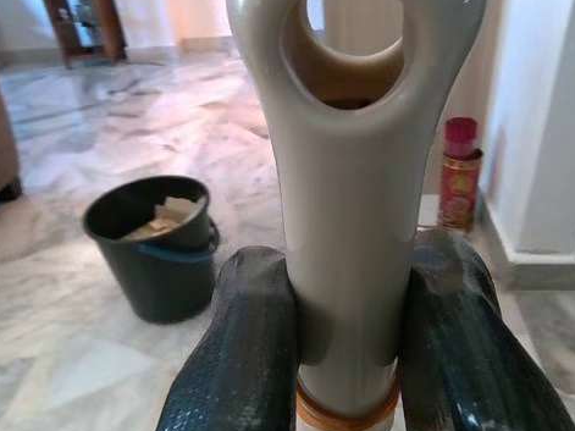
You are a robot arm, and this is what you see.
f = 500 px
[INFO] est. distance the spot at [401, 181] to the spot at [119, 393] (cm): 109
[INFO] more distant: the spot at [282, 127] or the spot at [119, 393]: spot at [119, 393]
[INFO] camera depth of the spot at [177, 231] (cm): 103
